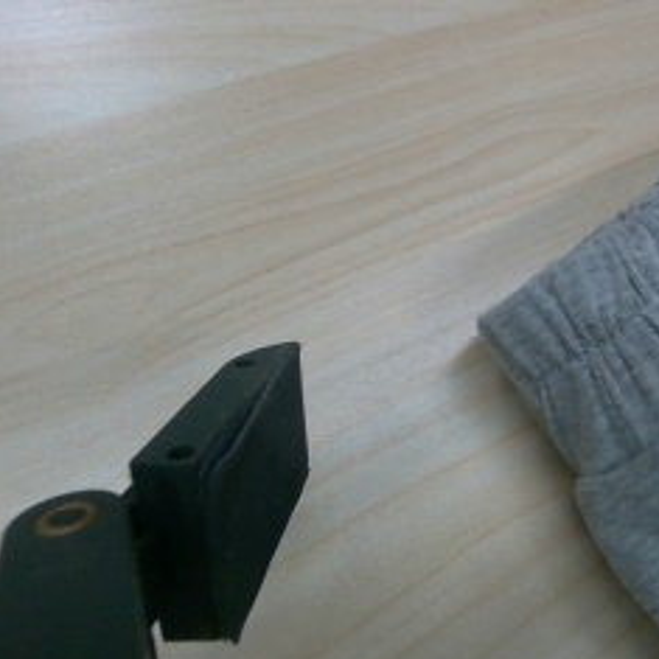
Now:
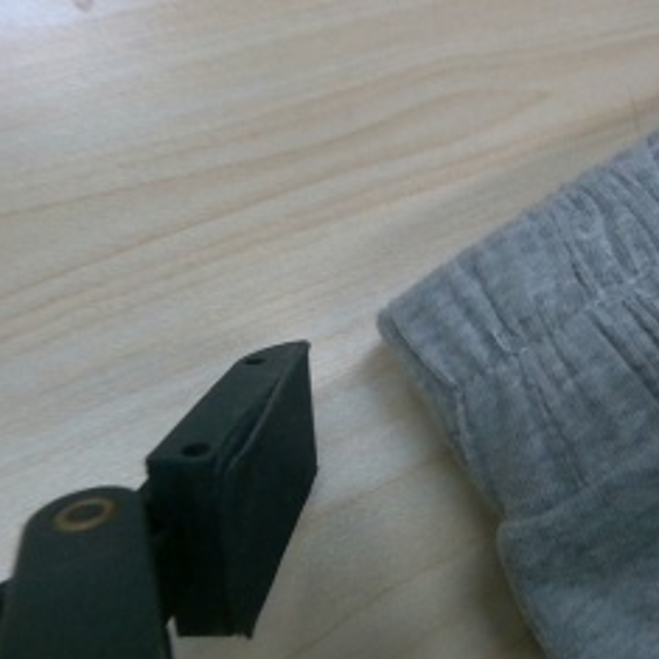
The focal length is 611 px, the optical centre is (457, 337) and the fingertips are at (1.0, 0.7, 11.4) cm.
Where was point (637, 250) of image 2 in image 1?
out of view
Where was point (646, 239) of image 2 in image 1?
out of view
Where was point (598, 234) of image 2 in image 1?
[651, 252]
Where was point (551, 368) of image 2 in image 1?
[612, 364]
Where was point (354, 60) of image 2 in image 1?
[437, 108]
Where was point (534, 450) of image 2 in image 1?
[601, 425]
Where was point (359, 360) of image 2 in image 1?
[457, 354]
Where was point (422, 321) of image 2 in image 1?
[512, 328]
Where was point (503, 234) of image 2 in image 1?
[573, 258]
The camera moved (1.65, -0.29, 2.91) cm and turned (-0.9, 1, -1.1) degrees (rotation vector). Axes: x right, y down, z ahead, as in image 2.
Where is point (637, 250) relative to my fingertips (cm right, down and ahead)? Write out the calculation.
In image 1: out of view, so can't triangulate
Estimated depth ≈ 12.3 cm
Right of the camera = (x - centre x) * depth / focal length = (637 - 457) * 12.3 / 611 = 3.6 cm
Down from the camera = (y - centre y) * depth / focal length = (250 - 337) * 12.3 / 611 = -1.8 cm
Offset = (right, down, depth) - fingertips = (3.6, -1.8, 12.3) - (1.0, 0.7, 11.4) = (2.6, -2.5, 0.9) cm
If I closed now, would that point be between the fingertips? no
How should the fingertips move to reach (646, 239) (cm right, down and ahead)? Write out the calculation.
In image 1: out of view, so can't triangulate
Estimated depth ≈ 12.5 cm
Right of the camera = (x - centre x) * depth / focal length = (646 - 457) * 12.5 / 611 = 3.9 cm
Down from the camera = (y - centre y) * depth / focal length = (239 - 337) * 12.5 / 611 = -2.0 cm
Offset = (right, down, depth) - fingertips = (3.9, -2.0, 12.5) - (1.0, 0.7, 11.4) = (2.9, -2.7, 1.1) cm
If I closed now, would that point be between the fingertips? no
